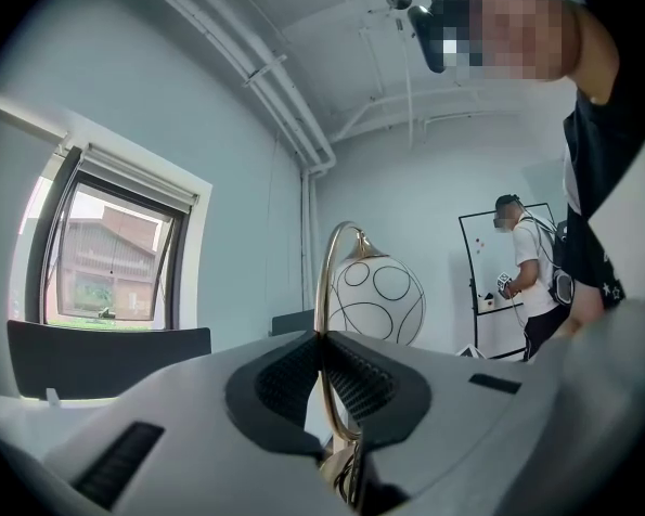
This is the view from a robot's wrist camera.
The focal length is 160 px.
[request] Is point column 245, row 241 at less than 0.62 m from the camera? True or false?
[reply] false
[request] For point column 222, row 118 and point column 295, row 162, whose distance to the camera is larger? Reply in plain English.
[reply] Looks like point column 295, row 162.
[request] Out of point column 195, row 296 and point column 357, row 106, which one is the farther away? Reply in plain English.
[reply] Point column 357, row 106 is farther.
[request] Report the depth value at point column 253, row 233. Reply in plain English.
[reply] I'd say 1.067 m.
[request] How far away does point column 190, row 286 sit from the point where this was shot? Reply in plain English.
[reply] The depth is 0.689 m.
[request] Estimate how far point column 357, row 106 lies from point column 253, row 233 in the physical scene. Reply in plain English.
[reply] Somewhere around 2.192 m.
